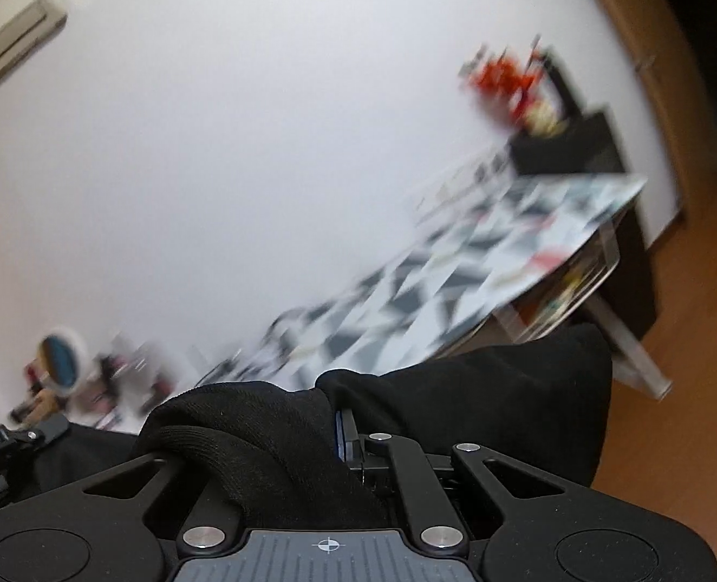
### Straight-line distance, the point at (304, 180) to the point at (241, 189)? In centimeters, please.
19.5 cm

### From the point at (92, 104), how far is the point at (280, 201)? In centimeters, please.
70.1 cm

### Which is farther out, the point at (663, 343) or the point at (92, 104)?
the point at (663, 343)

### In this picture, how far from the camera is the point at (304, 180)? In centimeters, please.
120.6 cm

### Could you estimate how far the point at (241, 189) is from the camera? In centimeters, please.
115.3 cm

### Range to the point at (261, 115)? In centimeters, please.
113.6 cm

